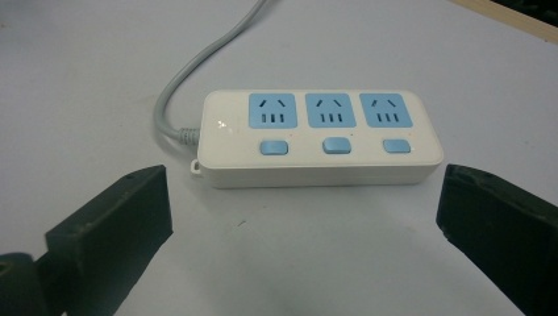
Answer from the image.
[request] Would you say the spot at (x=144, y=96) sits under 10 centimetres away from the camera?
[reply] No
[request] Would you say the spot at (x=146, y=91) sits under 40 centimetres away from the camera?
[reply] Yes
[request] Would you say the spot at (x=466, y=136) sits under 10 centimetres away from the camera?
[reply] No
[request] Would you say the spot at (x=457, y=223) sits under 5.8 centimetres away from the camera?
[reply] No
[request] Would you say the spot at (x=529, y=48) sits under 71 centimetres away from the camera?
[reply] Yes
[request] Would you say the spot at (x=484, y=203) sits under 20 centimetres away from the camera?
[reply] Yes
